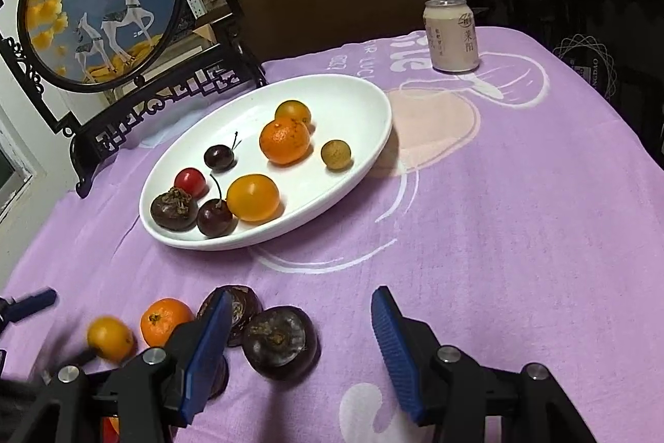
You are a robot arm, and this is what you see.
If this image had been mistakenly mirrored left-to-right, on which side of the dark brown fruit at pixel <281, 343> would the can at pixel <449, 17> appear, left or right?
left
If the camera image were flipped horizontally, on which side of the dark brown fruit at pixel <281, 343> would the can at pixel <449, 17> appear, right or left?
left
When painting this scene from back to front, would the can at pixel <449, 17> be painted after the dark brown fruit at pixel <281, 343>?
no
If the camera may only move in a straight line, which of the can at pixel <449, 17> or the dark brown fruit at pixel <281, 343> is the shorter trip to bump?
the dark brown fruit
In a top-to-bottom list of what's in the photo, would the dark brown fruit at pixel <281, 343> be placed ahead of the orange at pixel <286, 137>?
no
